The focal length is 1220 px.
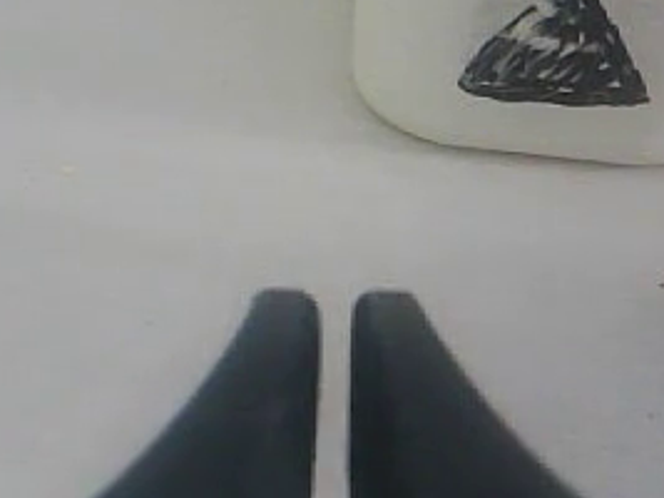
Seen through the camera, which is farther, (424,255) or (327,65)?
(327,65)

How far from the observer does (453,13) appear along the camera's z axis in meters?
0.443

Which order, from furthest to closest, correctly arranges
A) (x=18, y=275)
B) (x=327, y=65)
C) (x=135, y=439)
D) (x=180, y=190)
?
(x=327, y=65) → (x=180, y=190) → (x=18, y=275) → (x=135, y=439)

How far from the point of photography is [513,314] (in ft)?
1.376

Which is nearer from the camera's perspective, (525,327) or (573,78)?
(525,327)

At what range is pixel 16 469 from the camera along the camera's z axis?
350mm

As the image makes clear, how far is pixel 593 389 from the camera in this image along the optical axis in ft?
1.300

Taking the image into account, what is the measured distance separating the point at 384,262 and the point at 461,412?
34.1 centimetres

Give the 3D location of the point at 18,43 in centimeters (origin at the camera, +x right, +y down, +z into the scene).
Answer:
(-13.5, -8.8, 52.2)

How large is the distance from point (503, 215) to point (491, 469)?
1.252 feet

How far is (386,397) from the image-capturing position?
95mm

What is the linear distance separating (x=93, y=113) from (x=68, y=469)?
0.587ft

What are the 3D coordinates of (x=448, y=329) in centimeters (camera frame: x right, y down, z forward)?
(3.9, 2.6, 41.1)

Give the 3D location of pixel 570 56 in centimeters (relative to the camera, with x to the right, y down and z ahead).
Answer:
(8.9, -7.2, 45.1)

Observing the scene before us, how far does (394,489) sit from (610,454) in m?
0.307

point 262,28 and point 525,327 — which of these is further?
point 262,28

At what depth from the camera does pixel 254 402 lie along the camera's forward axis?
94mm

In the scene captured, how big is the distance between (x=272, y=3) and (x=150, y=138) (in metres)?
0.129

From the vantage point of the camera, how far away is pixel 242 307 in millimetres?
409

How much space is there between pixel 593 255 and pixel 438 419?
36.8cm

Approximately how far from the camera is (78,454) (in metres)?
0.357

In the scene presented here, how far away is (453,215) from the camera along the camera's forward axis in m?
0.459

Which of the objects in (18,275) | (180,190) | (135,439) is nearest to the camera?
(135,439)
